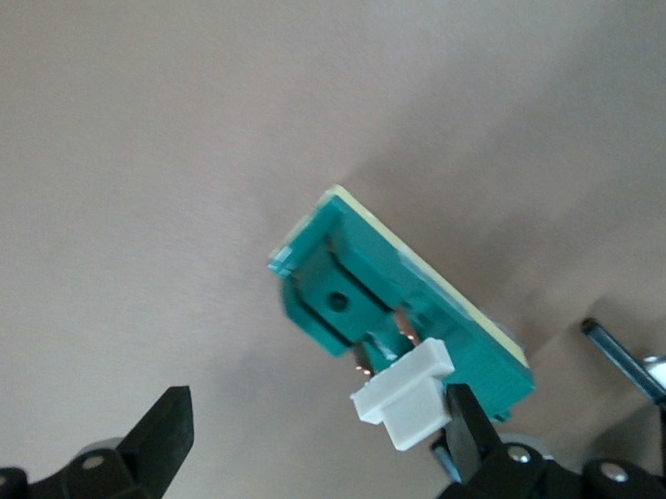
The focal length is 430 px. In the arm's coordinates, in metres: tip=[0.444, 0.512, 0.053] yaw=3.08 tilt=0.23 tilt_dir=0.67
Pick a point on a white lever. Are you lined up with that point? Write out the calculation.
White lever: at (405, 393)
Where the gripper would land: (341, 329)
Gap right in the picture ≈ 0.033 m
Gap up in the picture ≈ 0.007 m (measured parallel to the ground, though from here the point appears below the landing spot)
Picture right, in the arm's axes = (cos(yaw), sin(yaw)) = (cos(3.08), sin(3.08)) = (-0.998, 0.062)
Picture up, in the arm's axes = (-sin(yaw), cos(yaw)) = (-0.062, -0.998)
Move = gap right × picture right + gap up × picture up = 0.033 × (-0.998, 0.062) + 0.007 × (-0.062, -0.998) = (-0.033, -0.005) m
Goal = tip + move = (0.444, 0.512) + (-0.033, -0.005) = (0.411, 0.507) m
Distance to move = √((-0.033)² + (-0.005)²) = 0.033 m
Lined up (within 0.02 m)? 0.033 ≥ 0.02, so no
